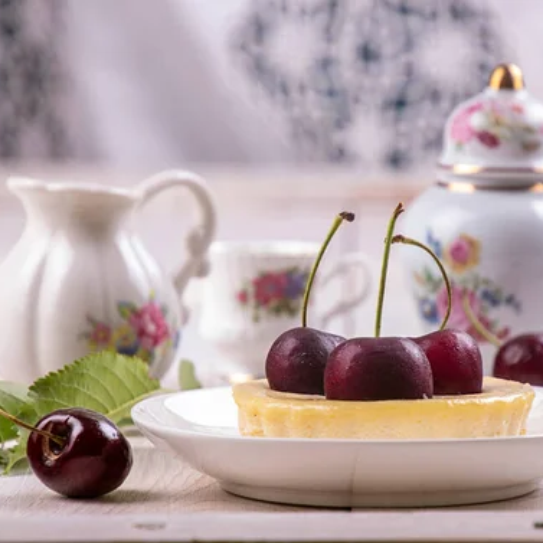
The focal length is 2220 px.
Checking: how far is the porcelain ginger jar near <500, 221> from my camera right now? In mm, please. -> Roughly 777 millimeters.
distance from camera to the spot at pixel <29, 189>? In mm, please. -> Roughly 701 millimeters.
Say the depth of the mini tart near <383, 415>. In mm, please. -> Roughly 540 millimeters.
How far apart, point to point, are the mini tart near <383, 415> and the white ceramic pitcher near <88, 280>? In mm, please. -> Roughly 188 millimeters.
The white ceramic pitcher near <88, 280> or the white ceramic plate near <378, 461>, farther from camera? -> The white ceramic pitcher.
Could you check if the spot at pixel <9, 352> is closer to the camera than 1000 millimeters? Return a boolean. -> True
